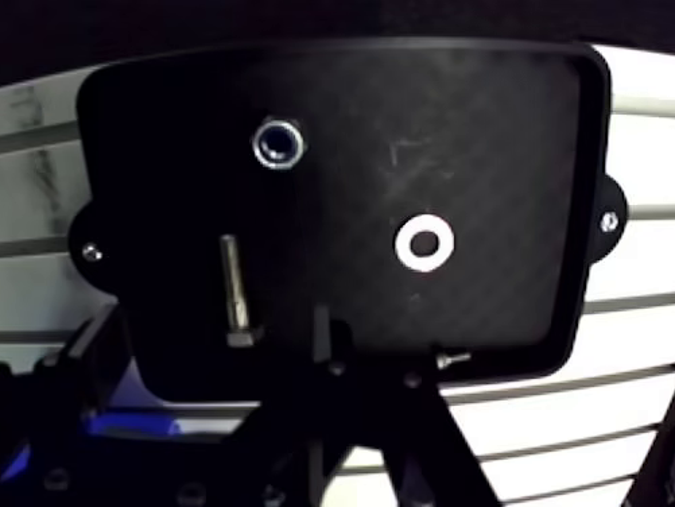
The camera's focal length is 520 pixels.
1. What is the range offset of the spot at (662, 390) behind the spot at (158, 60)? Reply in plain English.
9.7 centimeters, approximately.
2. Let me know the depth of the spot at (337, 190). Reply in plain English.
Approximately 19.8 centimeters.
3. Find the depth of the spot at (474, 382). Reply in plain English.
It's about 22.6 centimeters away.
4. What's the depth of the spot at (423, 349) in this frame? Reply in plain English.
Roughly 23.3 centimeters.
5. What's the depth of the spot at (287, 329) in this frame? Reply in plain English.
About 22.4 centimeters from the camera.
